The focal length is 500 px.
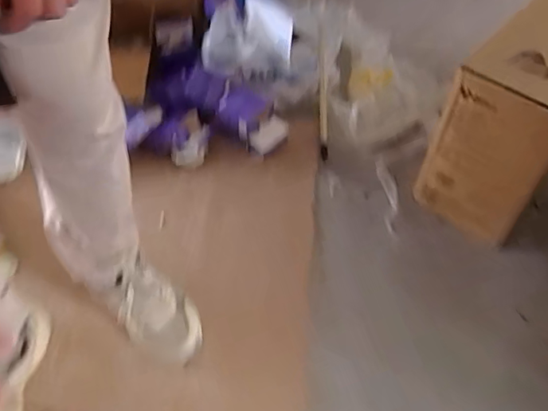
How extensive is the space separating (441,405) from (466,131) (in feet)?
1.541

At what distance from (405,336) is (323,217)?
30.1 centimetres

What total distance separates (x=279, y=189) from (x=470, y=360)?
51.1 cm

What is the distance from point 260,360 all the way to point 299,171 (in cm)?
45.7

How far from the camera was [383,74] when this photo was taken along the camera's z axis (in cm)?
129.9

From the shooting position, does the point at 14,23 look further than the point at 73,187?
No

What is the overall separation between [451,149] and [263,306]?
459 millimetres

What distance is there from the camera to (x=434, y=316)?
0.942 metres

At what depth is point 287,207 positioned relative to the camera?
110.6 cm

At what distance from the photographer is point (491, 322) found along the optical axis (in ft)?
3.078

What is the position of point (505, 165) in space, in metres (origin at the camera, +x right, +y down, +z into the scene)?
(0.406, -0.072, 0.890)

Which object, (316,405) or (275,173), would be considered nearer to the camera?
(316,405)

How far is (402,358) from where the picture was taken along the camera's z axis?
874 millimetres

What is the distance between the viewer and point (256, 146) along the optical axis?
3.805 feet

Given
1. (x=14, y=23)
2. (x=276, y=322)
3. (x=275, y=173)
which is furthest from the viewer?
(x=275, y=173)

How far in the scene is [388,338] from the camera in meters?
0.893

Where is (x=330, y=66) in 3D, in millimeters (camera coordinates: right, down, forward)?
(144, -362, 1289)

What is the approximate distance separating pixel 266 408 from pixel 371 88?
0.828m

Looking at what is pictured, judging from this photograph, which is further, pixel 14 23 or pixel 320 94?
pixel 320 94

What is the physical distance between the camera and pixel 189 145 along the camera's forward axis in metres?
1.119

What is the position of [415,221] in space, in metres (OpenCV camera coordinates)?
(0.293, 0.031, 1.051)

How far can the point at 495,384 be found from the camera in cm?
87.5

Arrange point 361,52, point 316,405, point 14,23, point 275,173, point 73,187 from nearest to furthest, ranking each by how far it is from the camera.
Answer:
point 14,23, point 73,187, point 316,405, point 275,173, point 361,52
